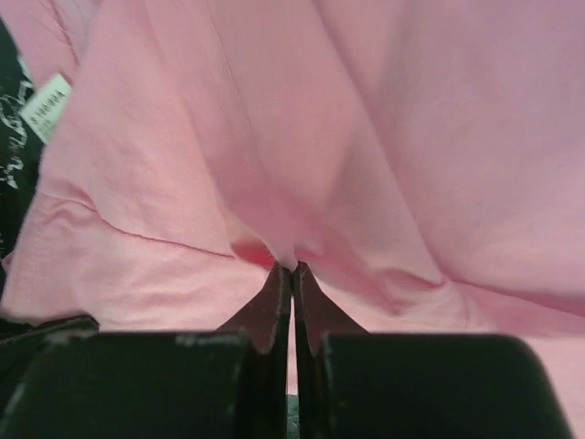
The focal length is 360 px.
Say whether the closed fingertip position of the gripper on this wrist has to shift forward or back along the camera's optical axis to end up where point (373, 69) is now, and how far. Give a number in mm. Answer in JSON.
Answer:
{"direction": "back", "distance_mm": 20}

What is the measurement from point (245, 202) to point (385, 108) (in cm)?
7.0

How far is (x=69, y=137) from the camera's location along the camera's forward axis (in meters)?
0.151

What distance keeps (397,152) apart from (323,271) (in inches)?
2.48

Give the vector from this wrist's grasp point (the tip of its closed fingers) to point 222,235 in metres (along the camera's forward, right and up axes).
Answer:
(0.019, -0.033, 0.014)

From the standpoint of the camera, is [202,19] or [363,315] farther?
[363,315]

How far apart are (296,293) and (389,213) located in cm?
6.4

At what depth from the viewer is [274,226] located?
16.2cm

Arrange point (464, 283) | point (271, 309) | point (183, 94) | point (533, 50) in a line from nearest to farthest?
1. point (271, 309)
2. point (533, 50)
3. point (183, 94)
4. point (464, 283)

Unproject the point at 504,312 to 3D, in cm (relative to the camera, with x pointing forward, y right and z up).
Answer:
(16.8, 9.9, -4.2)

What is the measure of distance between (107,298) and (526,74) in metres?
0.215

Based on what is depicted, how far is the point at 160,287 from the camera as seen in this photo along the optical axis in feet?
0.604

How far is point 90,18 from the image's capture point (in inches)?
5.24

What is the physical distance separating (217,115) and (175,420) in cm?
13.2

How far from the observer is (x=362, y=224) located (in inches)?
6.06

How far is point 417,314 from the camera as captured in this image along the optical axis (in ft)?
0.555

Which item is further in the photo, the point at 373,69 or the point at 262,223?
the point at 262,223

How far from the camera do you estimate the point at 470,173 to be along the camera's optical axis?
142 millimetres

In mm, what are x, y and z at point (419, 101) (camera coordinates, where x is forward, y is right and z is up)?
(132, 46, 45)

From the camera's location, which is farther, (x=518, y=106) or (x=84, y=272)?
(x=84, y=272)

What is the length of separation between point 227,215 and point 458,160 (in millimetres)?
100

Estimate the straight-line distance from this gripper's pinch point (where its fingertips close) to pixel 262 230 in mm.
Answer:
25

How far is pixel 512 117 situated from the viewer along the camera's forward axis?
0.429 ft

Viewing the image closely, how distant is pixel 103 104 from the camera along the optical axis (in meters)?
0.146

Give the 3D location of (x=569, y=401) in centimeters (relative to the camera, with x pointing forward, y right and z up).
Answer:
(19.0, 14.7, -9.5)

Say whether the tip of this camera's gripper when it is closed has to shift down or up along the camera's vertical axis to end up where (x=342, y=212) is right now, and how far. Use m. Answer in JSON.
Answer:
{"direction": "up", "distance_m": 0.024}

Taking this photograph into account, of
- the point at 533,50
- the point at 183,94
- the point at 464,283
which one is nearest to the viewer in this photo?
the point at 533,50
